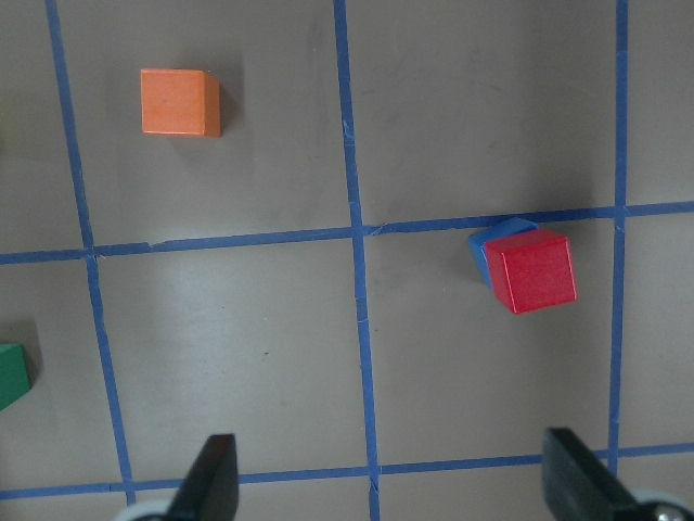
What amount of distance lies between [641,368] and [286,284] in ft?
1.130

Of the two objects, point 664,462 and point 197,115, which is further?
point 664,462

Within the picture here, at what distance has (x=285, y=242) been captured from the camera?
1.500 feet

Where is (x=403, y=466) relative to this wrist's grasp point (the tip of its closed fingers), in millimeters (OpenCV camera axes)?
(42, 145, 337)

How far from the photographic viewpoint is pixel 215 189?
0.449 metres

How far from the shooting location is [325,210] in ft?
1.482

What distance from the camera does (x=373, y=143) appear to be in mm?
441

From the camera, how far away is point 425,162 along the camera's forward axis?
0.444 m

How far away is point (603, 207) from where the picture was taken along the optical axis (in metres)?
0.450

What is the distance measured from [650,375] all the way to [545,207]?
0.193m

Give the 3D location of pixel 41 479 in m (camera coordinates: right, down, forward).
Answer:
(-0.308, 0.219, 0.502)

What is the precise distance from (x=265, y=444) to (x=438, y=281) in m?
0.232

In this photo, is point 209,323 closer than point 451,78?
No

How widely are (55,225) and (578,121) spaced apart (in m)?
0.473

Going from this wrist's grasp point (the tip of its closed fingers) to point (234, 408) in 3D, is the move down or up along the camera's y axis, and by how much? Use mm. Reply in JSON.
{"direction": "down", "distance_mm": 85}

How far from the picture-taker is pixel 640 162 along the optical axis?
44.2cm

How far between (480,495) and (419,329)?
185 mm

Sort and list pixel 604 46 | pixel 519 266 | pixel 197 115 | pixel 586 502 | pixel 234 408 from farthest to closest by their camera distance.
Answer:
pixel 234 408 → pixel 604 46 → pixel 197 115 → pixel 519 266 → pixel 586 502

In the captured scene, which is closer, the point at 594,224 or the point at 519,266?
the point at 519,266

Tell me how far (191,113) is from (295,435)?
31.0 centimetres

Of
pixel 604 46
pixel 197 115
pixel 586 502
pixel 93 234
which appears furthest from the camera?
pixel 93 234

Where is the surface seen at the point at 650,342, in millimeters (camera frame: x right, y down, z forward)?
(283, 77, 473)

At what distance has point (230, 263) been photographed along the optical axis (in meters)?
0.461

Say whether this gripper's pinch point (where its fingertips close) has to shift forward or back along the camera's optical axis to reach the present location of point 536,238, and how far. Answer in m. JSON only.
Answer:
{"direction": "forward", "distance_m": 0.215}

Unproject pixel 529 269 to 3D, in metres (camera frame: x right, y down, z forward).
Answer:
(0.130, 0.007, 0.362)

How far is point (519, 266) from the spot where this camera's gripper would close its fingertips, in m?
0.236

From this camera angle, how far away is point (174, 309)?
46.9 centimetres
